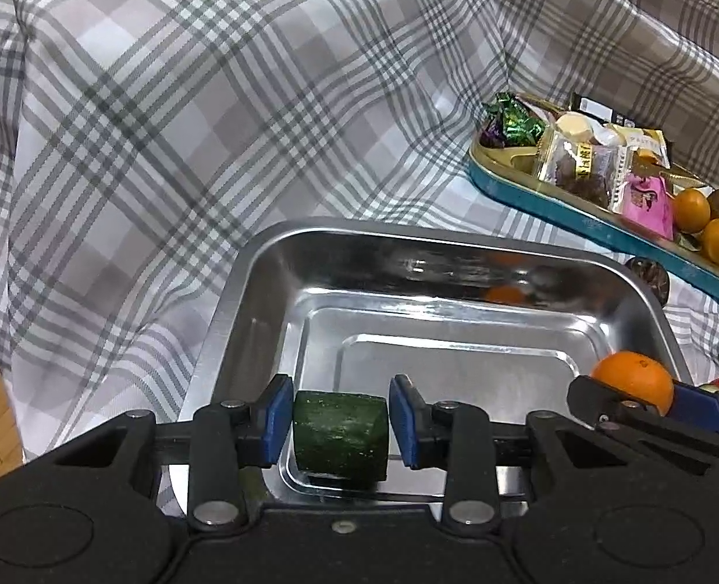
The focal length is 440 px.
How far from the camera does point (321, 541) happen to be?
0.055 meters

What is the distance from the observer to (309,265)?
0.251 metres

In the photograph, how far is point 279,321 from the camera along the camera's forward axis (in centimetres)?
23.2

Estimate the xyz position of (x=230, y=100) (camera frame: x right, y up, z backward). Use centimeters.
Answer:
(-7.6, 11.3, -23.1)

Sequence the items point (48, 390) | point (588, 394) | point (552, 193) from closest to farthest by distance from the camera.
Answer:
1. point (588, 394)
2. point (48, 390)
3. point (552, 193)

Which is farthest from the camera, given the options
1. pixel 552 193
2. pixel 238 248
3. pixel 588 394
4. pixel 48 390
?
pixel 552 193

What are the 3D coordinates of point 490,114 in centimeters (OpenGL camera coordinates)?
(12.2, 16.4, -36.5)

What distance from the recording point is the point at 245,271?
0.217 meters

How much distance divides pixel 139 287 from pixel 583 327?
0.279 metres

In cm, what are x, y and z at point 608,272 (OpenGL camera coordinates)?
(15.9, 1.2, -24.3)

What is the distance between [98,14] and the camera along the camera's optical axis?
0.162 meters

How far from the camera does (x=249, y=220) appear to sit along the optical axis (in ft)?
0.914

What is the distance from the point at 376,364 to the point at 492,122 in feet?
0.834

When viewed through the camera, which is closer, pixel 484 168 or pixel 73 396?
pixel 73 396

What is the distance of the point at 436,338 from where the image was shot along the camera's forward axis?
0.240 m

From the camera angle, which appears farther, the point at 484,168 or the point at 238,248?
the point at 484,168

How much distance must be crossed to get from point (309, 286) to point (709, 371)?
29.0 centimetres

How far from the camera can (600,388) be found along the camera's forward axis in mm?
156

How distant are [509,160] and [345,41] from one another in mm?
163

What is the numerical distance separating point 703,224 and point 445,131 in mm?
248

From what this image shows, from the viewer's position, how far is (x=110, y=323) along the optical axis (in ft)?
0.754

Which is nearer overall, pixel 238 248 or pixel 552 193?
pixel 238 248

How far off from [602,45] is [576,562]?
1.730ft
